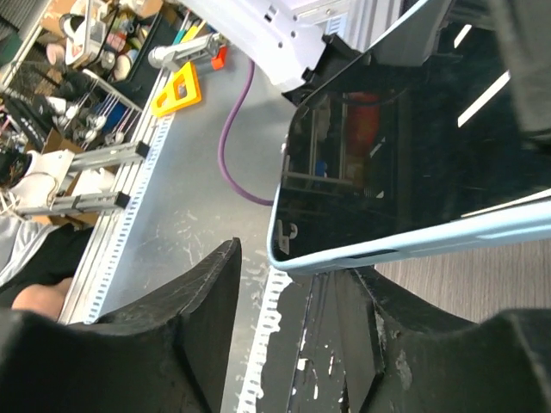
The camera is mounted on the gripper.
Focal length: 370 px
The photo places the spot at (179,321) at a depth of seven centimetres.
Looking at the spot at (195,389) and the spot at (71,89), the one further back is the spot at (71,89).
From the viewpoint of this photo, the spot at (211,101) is seventy-four centimetres away.
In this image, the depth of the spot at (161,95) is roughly eighty-one centimetres.
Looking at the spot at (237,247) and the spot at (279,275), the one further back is the spot at (279,275).
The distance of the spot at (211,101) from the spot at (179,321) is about seventy-two centimetres.
